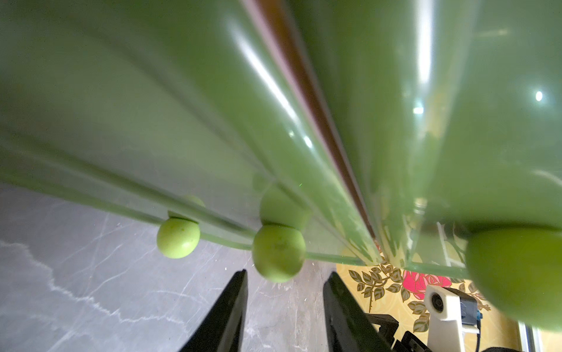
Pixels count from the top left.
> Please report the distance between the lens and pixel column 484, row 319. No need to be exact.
48 cm.
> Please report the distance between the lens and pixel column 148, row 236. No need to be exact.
15 cm.
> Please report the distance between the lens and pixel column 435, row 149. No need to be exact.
4 cm.
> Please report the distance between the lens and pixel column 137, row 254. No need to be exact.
14 cm.
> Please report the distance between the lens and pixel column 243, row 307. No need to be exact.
9 cm.
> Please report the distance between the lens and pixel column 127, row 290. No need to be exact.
13 cm.
